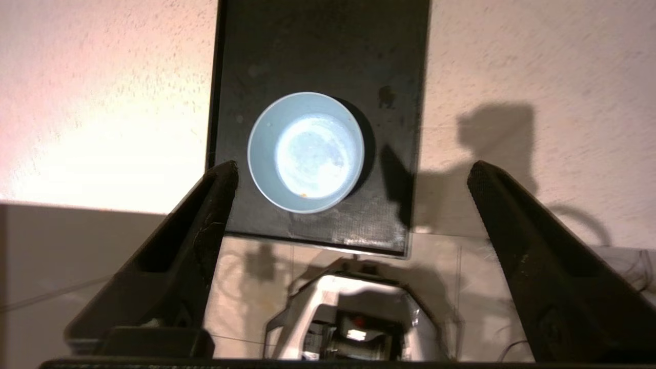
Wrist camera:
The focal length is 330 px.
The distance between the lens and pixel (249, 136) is 398 millimeters.
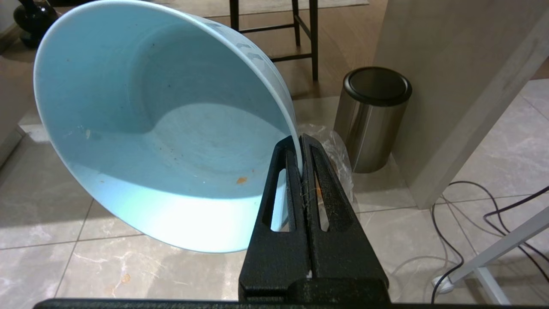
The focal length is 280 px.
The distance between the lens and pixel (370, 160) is 942 millimeters.
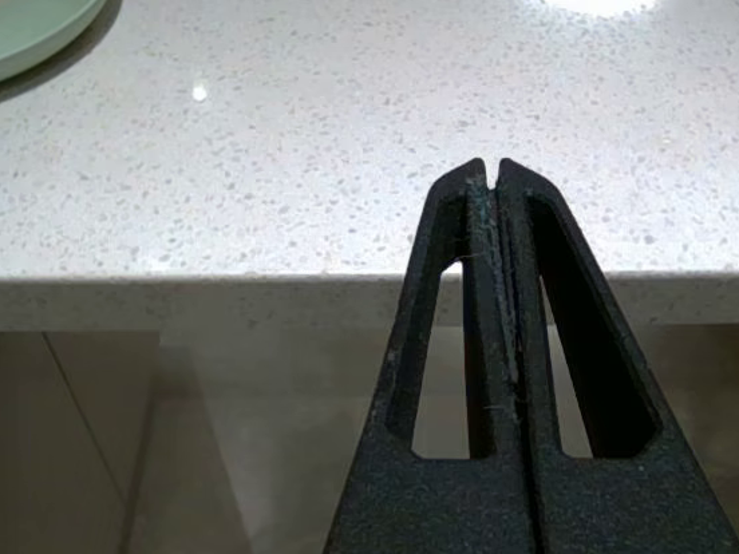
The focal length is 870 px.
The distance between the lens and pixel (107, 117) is 438 millimeters.
